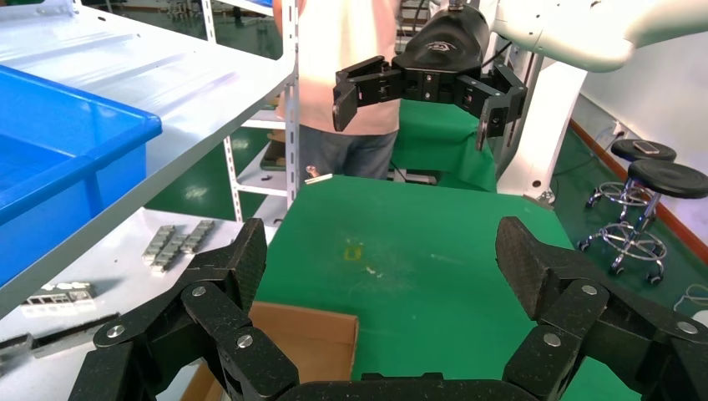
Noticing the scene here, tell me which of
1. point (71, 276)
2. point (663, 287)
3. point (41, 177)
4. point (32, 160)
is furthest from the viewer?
point (663, 287)

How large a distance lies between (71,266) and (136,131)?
2.154 ft

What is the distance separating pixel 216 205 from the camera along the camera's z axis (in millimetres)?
2286

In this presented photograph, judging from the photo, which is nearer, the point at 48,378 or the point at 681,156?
the point at 48,378

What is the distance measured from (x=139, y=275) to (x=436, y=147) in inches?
45.71

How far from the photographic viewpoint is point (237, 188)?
167.0 centimetres

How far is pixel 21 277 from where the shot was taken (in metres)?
0.235

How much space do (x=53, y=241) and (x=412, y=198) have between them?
0.698 m

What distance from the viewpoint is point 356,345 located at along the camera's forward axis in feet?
1.728

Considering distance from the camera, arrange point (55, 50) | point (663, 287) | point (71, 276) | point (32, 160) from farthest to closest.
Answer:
point (663, 287) → point (71, 276) → point (55, 50) → point (32, 160)

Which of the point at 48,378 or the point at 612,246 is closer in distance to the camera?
the point at 48,378

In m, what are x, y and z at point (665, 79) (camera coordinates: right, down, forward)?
(2.612, -1.051, 3.029)

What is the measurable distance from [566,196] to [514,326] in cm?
279.8

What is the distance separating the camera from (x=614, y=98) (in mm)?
3685

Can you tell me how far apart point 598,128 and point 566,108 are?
246.4 cm

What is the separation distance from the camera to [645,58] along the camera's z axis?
3.321 meters

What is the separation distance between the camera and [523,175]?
2.149m

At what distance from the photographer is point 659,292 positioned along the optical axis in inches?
82.33

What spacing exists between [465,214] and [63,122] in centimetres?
71.8

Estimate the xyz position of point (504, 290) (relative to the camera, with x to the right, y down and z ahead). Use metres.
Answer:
(0.261, 0.149, 0.632)

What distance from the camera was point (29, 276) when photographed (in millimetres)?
240

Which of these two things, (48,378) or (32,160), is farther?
(48,378)

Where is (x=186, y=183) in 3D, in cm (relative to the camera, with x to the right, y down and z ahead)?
(-115.2, -14.6, 247.6)
